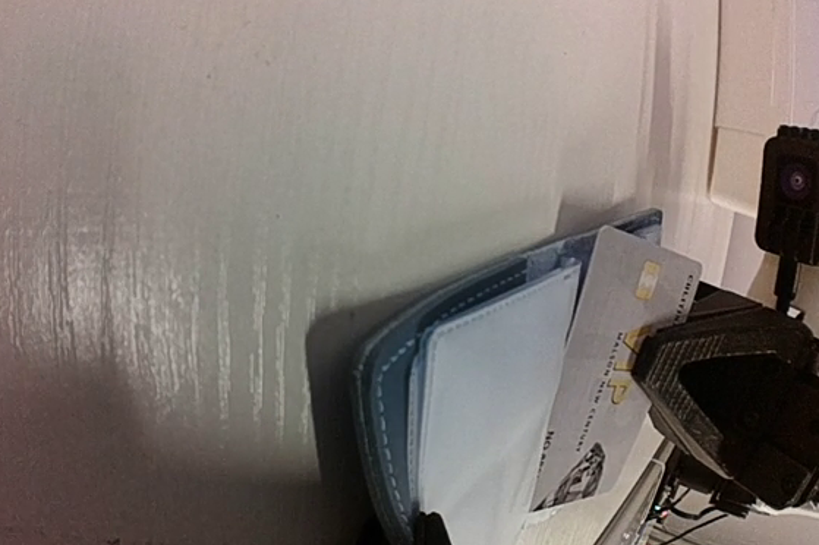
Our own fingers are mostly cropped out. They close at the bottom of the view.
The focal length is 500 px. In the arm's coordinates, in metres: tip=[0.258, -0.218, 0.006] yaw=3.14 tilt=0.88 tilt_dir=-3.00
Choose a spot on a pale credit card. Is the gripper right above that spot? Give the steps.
Pale credit card: pixel (640, 287)
Spot straight below the gripper: (384, 529)
Error right in the image ≈ 0.089 m
Error up in the image ≈ 0.034 m
Image right, in the arm's axes = (cos(yaw), sin(yaw)) = (cos(3.14), sin(3.14)) = (-1.000, 0.002)
Image up, in the arm's axes = (-sin(yaw), cos(yaw)) = (-0.002, -1.000)
Move = error right × image right + error up × image up = 0.089 × (-1.000, 0.002) + 0.034 × (-0.002, -1.000) = (-0.089, -0.034) m
Target = tip + move = (0.258, -0.218) + (-0.089, -0.034) = (0.169, -0.252) m
Length of the move = √((-0.089)² + (-0.034)²) = 0.095 m
Lined up (within 0.02 m)? 0.095 ≥ 0.02, so no
